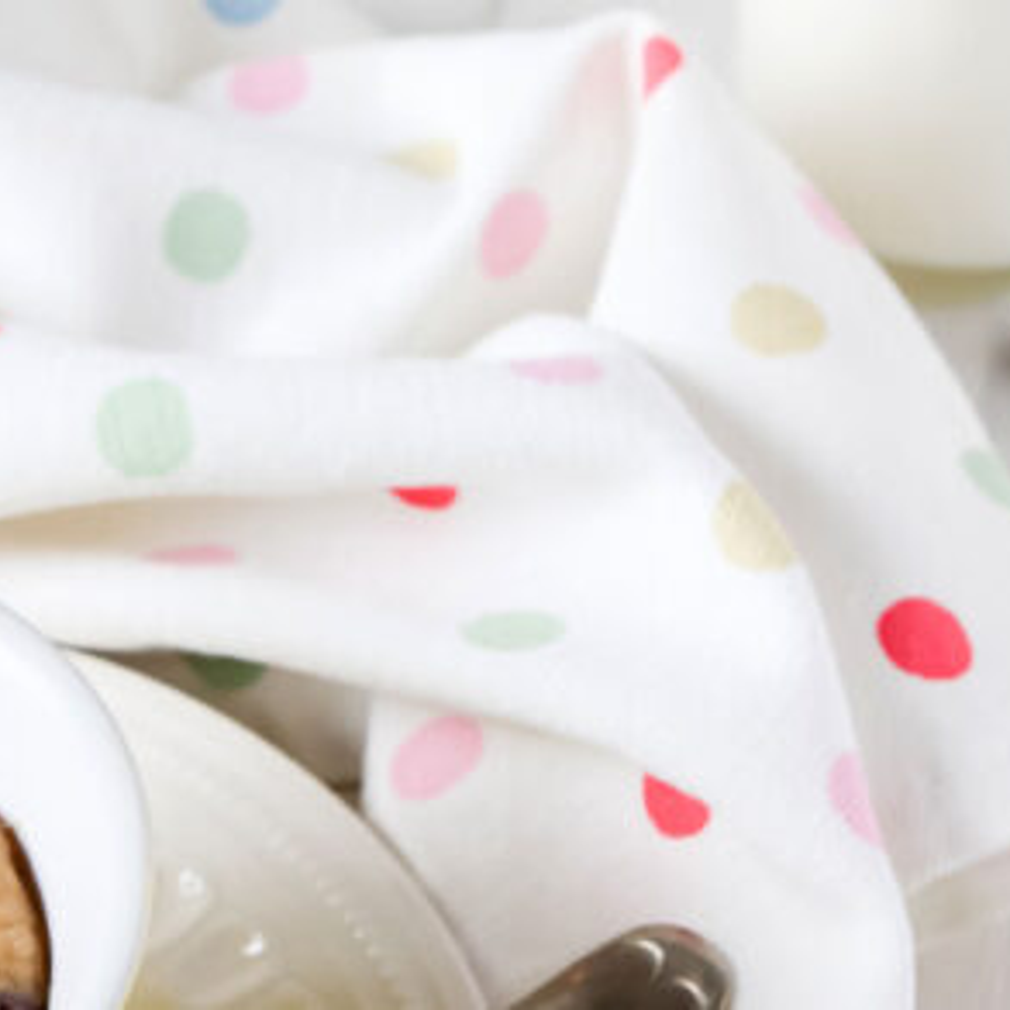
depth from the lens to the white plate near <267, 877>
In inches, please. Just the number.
17.9
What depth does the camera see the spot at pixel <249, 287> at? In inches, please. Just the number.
21.6
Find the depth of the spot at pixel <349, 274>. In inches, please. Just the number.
21.6
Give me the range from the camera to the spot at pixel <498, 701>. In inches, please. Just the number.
18.9
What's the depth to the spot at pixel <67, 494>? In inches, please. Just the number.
19.5
